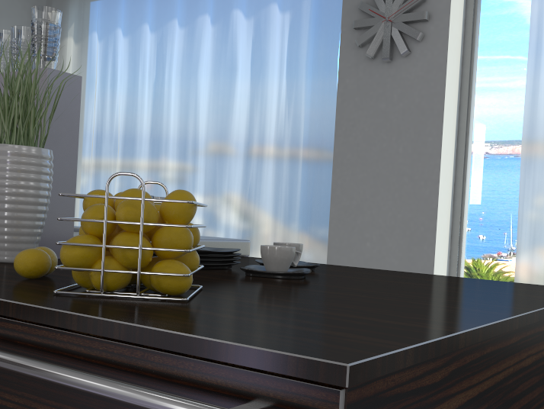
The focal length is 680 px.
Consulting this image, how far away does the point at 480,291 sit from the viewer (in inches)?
54.5

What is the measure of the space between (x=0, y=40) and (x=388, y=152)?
113 inches

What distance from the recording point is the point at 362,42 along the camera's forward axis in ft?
14.2

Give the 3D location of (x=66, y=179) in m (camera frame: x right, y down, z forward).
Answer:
(-0.50, -0.06, 1.65)

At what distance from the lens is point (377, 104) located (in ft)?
14.1

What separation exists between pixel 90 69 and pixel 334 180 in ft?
9.17

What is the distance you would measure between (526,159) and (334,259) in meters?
1.34

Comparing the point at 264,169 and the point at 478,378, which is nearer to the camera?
the point at 478,378

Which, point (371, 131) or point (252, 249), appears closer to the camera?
point (371, 131)

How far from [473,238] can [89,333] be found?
3708 millimetres

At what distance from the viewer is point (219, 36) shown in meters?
5.17

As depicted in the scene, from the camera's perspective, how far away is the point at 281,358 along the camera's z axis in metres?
0.61

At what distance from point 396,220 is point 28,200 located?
304 centimetres

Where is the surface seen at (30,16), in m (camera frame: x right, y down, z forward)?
(-2.25, -1.74, 6.44)

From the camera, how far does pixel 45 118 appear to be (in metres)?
1.50

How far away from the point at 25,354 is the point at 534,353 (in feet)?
2.62

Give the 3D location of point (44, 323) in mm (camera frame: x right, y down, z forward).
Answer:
(-272, 142, 813)

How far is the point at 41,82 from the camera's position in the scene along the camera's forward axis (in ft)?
5.30

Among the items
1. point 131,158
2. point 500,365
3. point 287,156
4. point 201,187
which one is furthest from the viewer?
point 131,158

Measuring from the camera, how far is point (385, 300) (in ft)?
3.65

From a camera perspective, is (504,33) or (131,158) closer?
(504,33)

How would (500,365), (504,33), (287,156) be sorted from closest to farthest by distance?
(500,365)
(504,33)
(287,156)

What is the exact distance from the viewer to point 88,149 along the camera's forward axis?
6041mm
